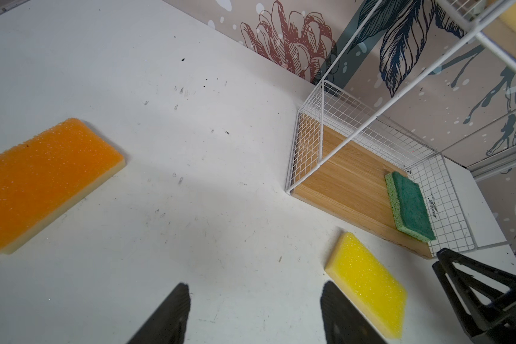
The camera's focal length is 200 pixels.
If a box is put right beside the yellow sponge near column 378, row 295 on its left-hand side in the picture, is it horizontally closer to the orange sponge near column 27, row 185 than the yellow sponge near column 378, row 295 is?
Yes.

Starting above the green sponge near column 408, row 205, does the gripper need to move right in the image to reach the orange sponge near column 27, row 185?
No.

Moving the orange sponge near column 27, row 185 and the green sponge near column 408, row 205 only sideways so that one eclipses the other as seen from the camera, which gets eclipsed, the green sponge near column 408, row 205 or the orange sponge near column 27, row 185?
The green sponge.

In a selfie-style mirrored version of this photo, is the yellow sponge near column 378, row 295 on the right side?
No.

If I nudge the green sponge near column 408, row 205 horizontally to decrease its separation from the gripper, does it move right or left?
Left.

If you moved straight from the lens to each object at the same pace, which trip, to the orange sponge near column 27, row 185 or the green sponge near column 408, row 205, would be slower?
The green sponge.

